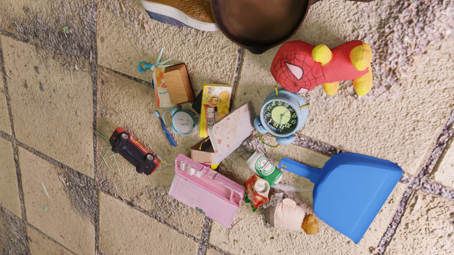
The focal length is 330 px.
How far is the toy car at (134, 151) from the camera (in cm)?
110.1
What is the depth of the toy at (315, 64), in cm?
71.0
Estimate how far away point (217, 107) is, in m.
0.882
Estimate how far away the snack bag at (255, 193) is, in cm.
91.9
